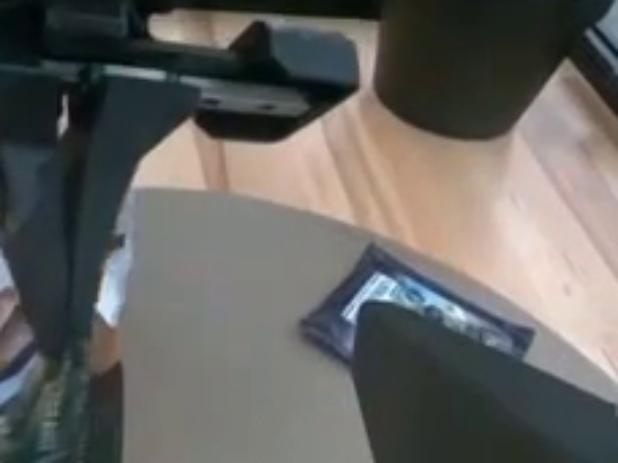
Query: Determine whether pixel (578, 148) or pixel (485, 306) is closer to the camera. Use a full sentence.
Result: Of pixel (578, 148) and pixel (485, 306), the lower depth value goes to pixel (485, 306).
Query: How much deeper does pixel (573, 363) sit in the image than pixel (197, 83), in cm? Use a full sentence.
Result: From the viewpoint, pixel (573, 363) is farther than pixel (197, 83) by approximately 13.2 cm.
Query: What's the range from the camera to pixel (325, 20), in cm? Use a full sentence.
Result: Pixel (325, 20) is at a depth of 58.2 cm.
